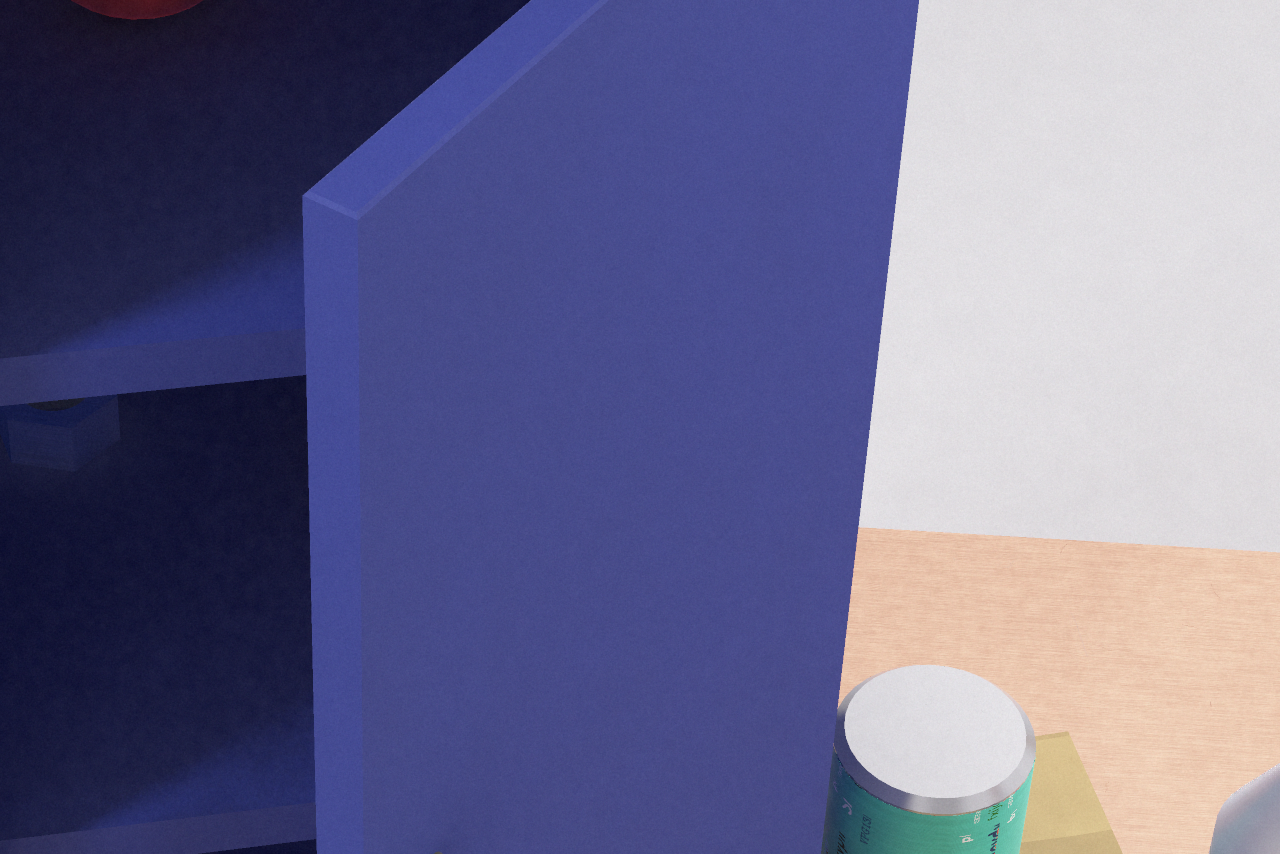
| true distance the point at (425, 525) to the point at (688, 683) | 209 mm |
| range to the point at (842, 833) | 1347 mm |
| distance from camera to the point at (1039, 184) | 2890 mm |
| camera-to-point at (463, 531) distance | 865 mm |
